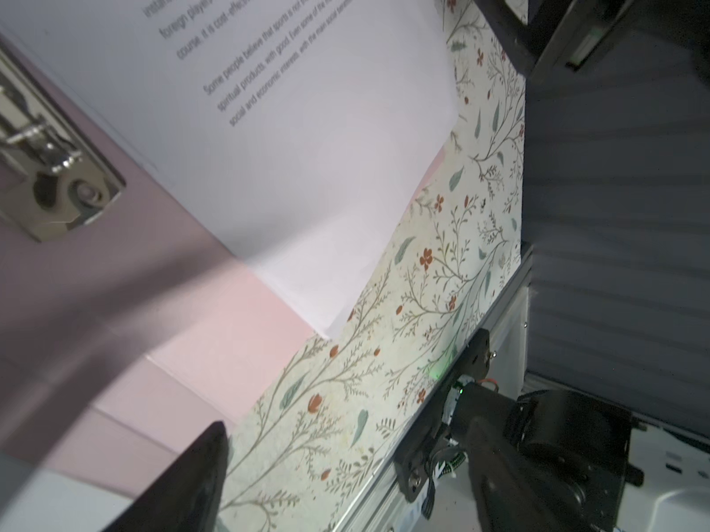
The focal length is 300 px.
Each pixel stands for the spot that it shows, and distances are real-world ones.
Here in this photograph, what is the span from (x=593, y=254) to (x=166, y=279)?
559mm

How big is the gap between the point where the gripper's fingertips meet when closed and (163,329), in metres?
0.08

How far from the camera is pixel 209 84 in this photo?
0.372 ft

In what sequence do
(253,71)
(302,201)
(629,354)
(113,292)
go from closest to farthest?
(113,292) < (253,71) < (302,201) < (629,354)

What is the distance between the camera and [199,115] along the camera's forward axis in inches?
4.43

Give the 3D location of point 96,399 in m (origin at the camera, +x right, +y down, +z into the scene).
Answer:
(-0.091, 0.044, 0.101)

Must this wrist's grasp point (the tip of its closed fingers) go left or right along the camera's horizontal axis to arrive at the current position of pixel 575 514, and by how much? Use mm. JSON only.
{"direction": "right", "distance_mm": 48}

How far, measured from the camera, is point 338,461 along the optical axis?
214 millimetres

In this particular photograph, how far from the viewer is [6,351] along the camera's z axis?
84 millimetres

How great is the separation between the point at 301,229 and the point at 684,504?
29.9 centimetres

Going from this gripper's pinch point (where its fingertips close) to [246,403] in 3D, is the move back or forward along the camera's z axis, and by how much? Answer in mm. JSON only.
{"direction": "forward", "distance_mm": 54}

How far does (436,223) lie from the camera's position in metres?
0.27

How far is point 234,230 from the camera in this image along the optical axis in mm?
130

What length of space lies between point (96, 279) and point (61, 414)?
1.66 inches

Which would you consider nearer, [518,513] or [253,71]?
[518,513]

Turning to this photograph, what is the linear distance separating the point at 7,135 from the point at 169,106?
4.4 centimetres

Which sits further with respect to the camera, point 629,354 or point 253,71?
point 629,354

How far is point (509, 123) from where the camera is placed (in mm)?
349

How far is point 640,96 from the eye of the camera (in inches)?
14.32

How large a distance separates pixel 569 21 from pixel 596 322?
50.5 centimetres

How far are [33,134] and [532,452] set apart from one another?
1.121ft

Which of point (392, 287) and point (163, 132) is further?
point (392, 287)

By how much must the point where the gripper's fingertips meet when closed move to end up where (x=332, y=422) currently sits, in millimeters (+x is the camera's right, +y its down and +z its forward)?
(-12, 48, 108)

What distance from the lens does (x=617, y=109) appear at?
0.38 meters

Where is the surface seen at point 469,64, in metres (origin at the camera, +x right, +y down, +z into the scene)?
(0.099, -0.164, 0.263)

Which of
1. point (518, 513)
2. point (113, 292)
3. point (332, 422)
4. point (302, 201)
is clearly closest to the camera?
point (518, 513)

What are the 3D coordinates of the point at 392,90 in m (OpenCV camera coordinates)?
(0.024, -0.106, 0.193)
